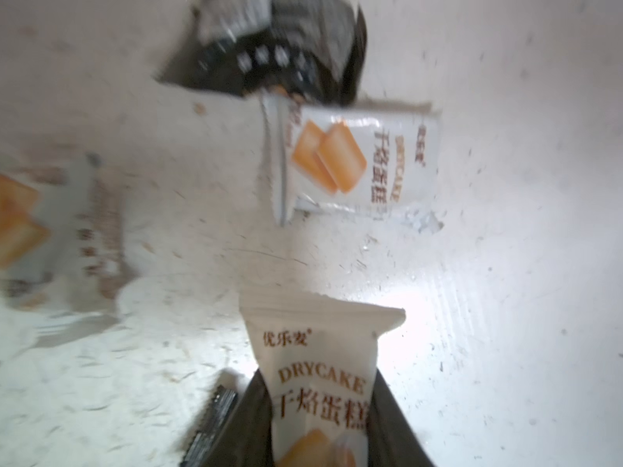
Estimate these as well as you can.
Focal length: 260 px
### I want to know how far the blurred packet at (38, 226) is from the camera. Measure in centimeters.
roughly 10.1 centimeters

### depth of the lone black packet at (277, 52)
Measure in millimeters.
roughly 98 millimeters

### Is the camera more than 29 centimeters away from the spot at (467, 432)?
no

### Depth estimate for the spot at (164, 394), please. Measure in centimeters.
roughly 13.6 centimeters

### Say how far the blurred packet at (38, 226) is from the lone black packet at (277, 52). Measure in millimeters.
roughly 109 millimeters

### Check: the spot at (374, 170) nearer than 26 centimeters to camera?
yes

